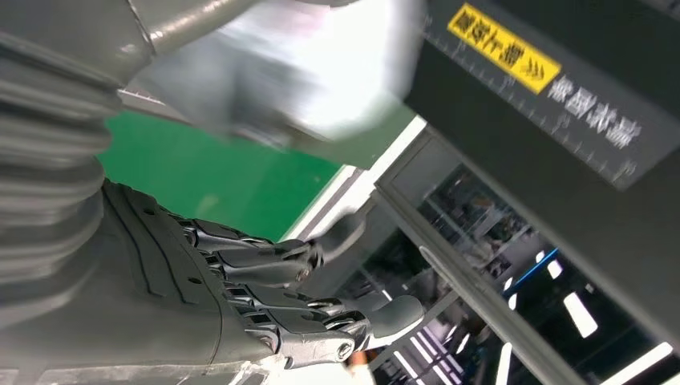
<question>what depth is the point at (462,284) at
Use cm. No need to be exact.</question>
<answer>Around 300 cm.</answer>
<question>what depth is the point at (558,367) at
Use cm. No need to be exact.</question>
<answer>Around 261 cm.</answer>
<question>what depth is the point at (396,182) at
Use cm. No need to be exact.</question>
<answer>Around 332 cm.</answer>
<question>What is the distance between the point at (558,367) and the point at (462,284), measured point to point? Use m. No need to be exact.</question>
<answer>About 0.90 m apart.</answer>
